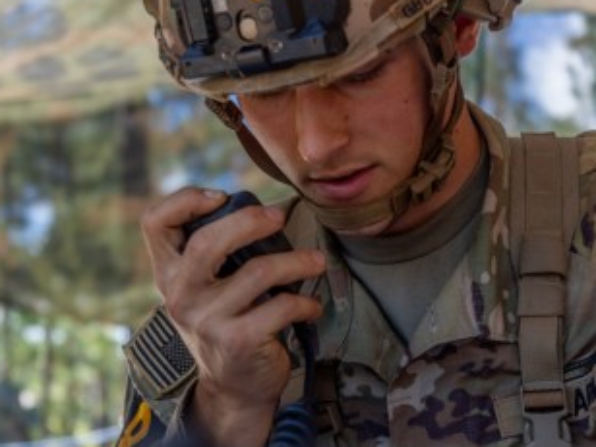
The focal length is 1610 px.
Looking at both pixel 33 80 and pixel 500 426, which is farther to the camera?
pixel 33 80

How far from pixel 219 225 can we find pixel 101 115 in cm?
593

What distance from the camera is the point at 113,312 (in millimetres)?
8014

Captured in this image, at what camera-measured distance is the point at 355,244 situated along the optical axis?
221cm

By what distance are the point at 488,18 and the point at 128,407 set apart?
0.73m

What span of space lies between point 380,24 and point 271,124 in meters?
0.18

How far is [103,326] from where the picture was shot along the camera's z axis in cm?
820

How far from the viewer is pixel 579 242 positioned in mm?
2089

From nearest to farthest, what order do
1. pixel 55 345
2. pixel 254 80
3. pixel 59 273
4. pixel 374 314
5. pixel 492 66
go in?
pixel 254 80 → pixel 374 314 → pixel 492 66 → pixel 59 273 → pixel 55 345

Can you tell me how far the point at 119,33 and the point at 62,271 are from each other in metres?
1.72

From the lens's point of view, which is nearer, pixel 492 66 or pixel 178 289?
pixel 178 289

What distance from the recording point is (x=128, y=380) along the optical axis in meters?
2.26

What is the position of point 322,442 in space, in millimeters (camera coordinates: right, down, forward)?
(32, 290, 2129)

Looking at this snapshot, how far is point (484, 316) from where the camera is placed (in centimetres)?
208

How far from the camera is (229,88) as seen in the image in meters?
1.88

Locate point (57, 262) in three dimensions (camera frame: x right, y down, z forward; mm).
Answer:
(-1177, 189, 7834)

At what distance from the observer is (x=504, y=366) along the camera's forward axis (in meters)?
2.09

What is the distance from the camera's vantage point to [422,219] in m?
2.17

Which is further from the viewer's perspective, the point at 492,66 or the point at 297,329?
the point at 492,66

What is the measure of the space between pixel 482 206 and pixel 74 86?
5.20m

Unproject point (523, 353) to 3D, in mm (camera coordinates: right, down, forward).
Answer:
(282, 162, 2007)

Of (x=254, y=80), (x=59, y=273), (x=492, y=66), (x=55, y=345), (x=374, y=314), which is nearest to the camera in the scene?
(x=254, y=80)

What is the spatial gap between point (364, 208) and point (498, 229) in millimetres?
248
